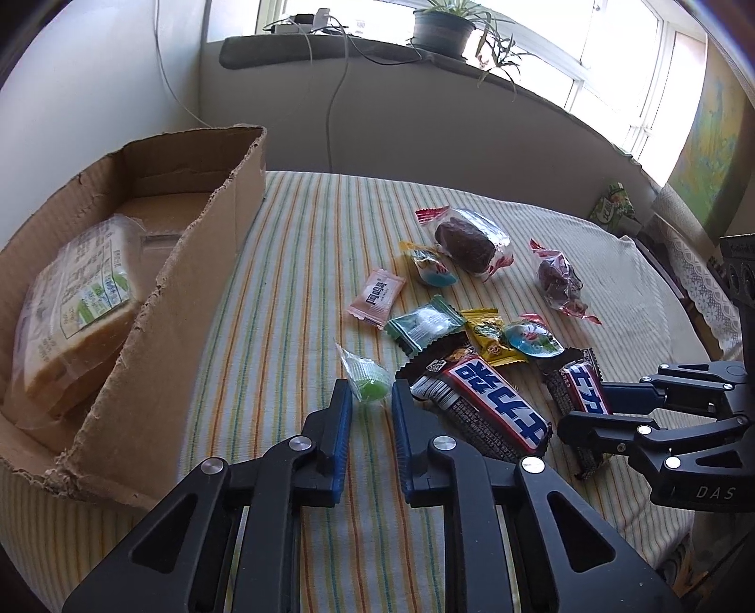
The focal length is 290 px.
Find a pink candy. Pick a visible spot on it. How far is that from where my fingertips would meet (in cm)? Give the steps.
Where the fingertips would meet: at (371, 388), depth ≈ 13.1 cm
Pink candy: at (378, 297), depth ≈ 16.2 cm
Ahead = object depth − fingertip depth = 16.2 − 13.1 = 3.1 cm
Right of the fingertips ≈ 0.4 cm
Down from the fingertips ≈ -4.3 cm
Distance = √(ahead² + right² + down²) = √(3.1² + 0.4² + (-4.3)²) = 5.3 cm
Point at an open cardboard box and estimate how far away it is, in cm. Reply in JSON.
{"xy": [189, 307], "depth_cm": 9.6}
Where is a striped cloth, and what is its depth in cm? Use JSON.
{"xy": [293, 264], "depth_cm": 17.5}
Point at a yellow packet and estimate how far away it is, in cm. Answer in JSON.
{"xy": [491, 335], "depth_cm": 15.4}
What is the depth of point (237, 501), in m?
0.060
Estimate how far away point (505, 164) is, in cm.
60.9
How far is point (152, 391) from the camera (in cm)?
6.7
